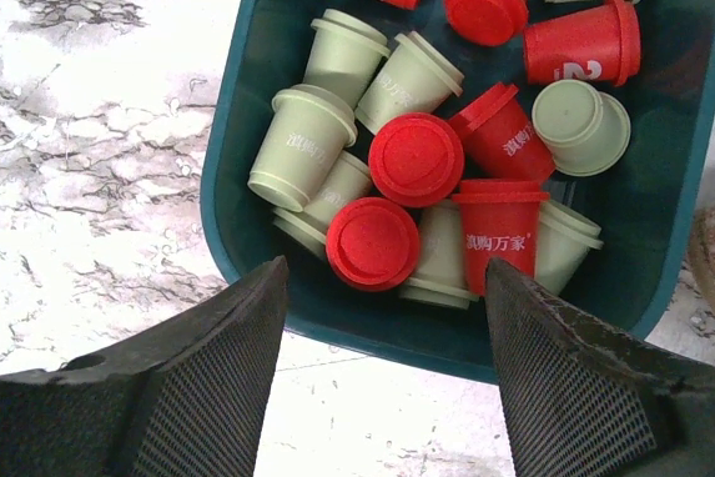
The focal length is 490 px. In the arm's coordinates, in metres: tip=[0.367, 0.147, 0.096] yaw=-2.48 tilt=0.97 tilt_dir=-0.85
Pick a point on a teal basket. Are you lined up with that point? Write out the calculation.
Teal basket: pixel (642, 200)
Where the gripper would land if it went straight down: (387, 271)
Error right in the picture ≈ 0.094 m
Error up in the picture ≈ 0.025 m
Picture right, in the arm's axes = (cos(yaw), sin(yaw)) = (cos(-2.48), sin(-2.48)) = (-0.789, -0.614)
Picture up, in the arm's axes = (-sin(yaw), cos(yaw)) = (0.614, -0.789)
Move = error right × picture right + error up × picture up = 0.094 × (-0.789, -0.614) + 0.025 × (0.614, -0.789) = (-0.059, -0.077) m
New position = tip + move = (0.367, 0.147) + (-0.059, -0.077) = (0.308, 0.070) m
Length of the move = √((-0.059)² + (-0.077)²) = 0.097 m
Lined up (within 0.02 m)? 0.097 ≥ 0.02, so no
